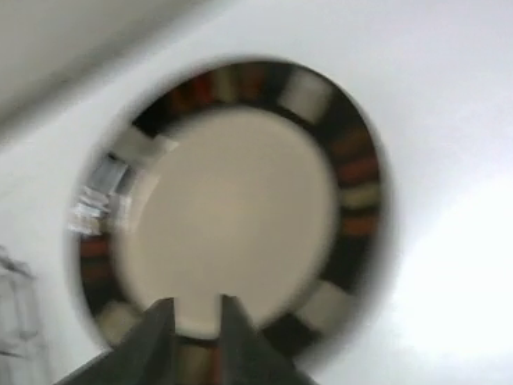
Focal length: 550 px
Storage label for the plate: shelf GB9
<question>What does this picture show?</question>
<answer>It's a blurry view of a round plate with a pale centre and a dark, patterned rim on a white surface, with dark gripper fingers at the bottom edge.</answer>
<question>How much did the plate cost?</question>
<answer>The photo doesn't show what the plate cost, so I can't tell.</answer>
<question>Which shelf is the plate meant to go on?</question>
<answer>The plate is meant to go on shelf GB9.</answer>
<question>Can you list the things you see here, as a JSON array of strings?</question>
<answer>["round plate", "white surface", "dark gripper fingers", "clear shiny object at the left edge"]</answer>
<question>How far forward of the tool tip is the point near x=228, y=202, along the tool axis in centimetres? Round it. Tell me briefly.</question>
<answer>Close to 17 cm.</answer>
